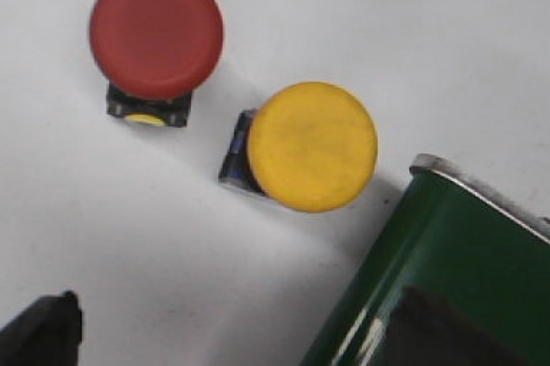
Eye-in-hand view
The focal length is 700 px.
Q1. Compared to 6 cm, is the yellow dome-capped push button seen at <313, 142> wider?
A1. nope

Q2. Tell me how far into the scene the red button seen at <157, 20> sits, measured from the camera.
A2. approximately 20.1 cm

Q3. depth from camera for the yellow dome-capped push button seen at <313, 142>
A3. approximately 20.4 cm

